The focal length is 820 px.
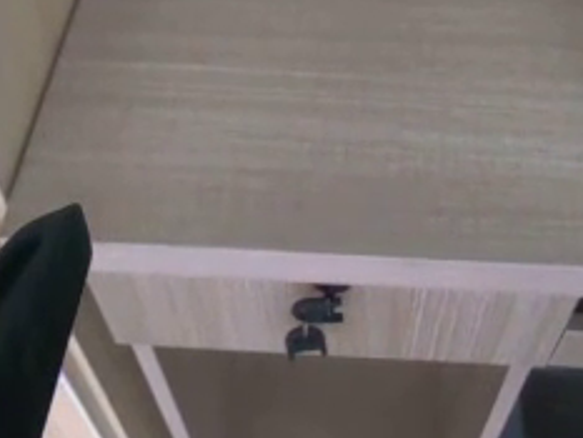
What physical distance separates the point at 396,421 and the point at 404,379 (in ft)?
0.19

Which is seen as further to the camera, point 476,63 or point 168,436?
point 168,436

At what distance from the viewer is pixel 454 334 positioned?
510 millimetres

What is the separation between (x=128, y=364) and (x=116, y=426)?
2.14 inches

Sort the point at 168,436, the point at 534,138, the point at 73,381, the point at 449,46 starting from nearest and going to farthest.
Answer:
the point at 534,138
the point at 449,46
the point at 73,381
the point at 168,436

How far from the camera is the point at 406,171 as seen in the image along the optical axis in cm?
45.1

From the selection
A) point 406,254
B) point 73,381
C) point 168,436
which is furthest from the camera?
point 168,436

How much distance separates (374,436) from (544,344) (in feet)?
1.61

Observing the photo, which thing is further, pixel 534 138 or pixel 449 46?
pixel 449 46

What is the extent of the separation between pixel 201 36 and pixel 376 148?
137mm

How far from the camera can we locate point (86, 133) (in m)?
0.47

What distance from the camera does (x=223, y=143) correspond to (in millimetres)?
463

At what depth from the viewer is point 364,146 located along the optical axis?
0.46 m

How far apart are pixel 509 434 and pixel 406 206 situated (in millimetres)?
754

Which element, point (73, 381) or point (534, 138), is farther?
point (73, 381)

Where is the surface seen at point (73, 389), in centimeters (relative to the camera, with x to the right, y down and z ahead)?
(-15.6, 12.3, 59.5)

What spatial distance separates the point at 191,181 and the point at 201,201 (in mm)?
14

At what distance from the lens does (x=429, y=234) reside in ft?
1.39

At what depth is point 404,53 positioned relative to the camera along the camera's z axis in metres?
0.51

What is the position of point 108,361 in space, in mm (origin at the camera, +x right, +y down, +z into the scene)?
(-137, 109, 625)

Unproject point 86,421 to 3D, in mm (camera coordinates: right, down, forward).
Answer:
(-159, 158, 639)

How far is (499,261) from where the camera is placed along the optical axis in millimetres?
414

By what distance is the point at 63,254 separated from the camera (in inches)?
4.73
